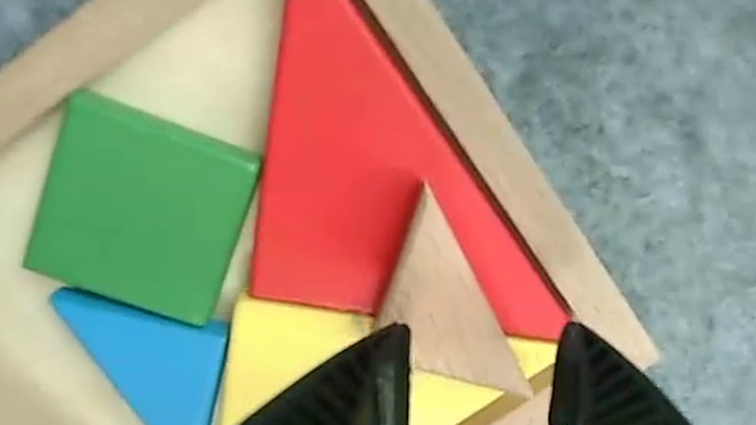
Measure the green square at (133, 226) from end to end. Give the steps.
Physical size ≈ 3.5 cm
Edges: (110, 298), (169, 122)
Apparent size = √((169 − 110)² + (298 − 122)²) = 186 px
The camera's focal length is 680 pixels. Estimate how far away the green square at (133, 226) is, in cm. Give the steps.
Depth = focal length × physical size / apparent size = 680 × 3.5 / 186 = 12.8 cm
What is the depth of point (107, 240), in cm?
12.7
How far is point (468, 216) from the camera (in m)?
0.133
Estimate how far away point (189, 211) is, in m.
0.127
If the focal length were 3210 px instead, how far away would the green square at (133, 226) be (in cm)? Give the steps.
Depth = focal length × physical size / apparent size = 3210 × 3.5 / 186 = 60.4 cm
